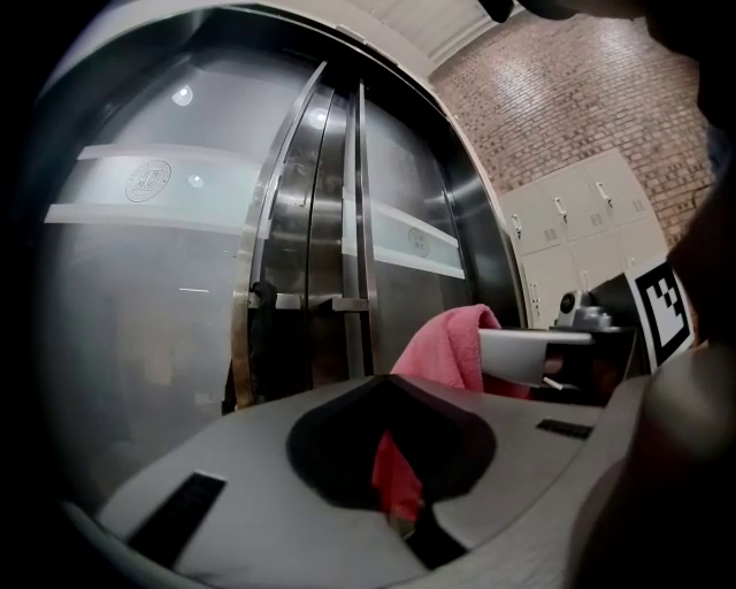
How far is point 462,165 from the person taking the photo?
0.934 metres

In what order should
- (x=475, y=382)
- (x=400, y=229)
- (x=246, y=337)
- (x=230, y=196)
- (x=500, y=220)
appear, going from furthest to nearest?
(x=500, y=220)
(x=400, y=229)
(x=230, y=196)
(x=246, y=337)
(x=475, y=382)

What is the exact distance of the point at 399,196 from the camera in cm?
67.3

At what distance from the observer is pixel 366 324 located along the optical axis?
14.18 inches

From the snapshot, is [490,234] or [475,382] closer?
[475,382]

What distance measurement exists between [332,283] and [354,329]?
5.00 inches

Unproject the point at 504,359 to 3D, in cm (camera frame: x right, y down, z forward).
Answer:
(8.7, 4.5, 9.7)

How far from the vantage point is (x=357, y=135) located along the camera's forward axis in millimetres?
487

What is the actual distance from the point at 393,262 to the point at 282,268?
0.355m

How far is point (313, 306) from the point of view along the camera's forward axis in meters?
0.373

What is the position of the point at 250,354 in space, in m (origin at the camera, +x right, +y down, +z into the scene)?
(-0.186, 0.093, 0.218)

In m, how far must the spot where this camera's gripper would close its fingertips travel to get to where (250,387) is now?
0.239

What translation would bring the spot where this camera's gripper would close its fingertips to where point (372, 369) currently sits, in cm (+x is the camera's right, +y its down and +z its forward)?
(-1.4, 10.6, 22.9)

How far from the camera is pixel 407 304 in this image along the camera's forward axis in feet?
1.902

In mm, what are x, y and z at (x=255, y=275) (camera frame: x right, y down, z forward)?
(-243, -35, 313)

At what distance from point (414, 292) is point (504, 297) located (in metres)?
0.554

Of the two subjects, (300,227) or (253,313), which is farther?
(300,227)

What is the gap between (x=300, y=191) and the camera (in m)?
0.394

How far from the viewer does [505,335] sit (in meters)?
0.100

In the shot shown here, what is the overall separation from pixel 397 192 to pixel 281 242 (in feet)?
1.767

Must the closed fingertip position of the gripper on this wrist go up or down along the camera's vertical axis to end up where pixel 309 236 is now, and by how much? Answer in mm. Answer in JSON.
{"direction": "up", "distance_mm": 191}

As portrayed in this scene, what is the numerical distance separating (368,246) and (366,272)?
0.214ft

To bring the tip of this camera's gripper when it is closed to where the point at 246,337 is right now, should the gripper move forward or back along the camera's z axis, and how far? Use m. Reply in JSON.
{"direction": "forward", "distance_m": 0.109}

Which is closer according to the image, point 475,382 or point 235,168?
point 475,382

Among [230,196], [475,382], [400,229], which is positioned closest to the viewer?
[475,382]

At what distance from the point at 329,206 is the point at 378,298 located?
0.300 metres

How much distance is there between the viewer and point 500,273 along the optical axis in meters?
0.795
